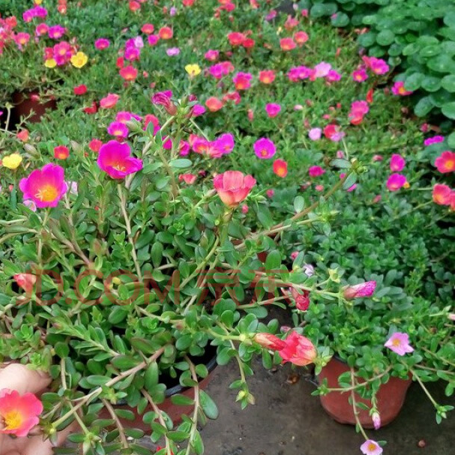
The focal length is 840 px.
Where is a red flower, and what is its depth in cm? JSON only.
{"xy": [19, 411], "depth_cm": 67.3}
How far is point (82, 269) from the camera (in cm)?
79.0
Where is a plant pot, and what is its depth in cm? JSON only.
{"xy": [163, 406], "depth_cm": 83.8}
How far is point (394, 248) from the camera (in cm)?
115.4
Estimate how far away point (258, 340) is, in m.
0.706
